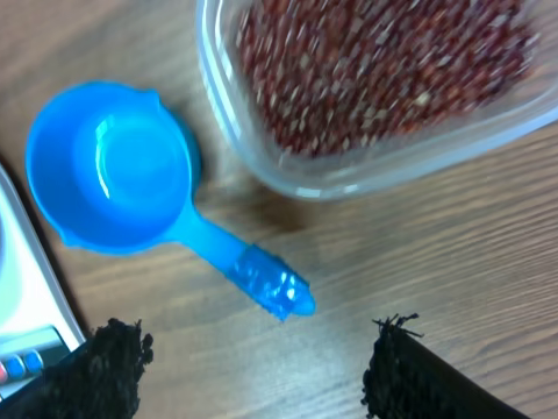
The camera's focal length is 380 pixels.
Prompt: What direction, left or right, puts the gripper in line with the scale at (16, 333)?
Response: left

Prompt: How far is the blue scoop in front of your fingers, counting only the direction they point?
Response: 0.150 m

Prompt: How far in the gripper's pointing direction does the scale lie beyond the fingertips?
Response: 0.115 m

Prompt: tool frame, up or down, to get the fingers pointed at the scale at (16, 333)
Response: down

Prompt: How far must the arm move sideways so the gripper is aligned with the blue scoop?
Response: left: 0.091 m

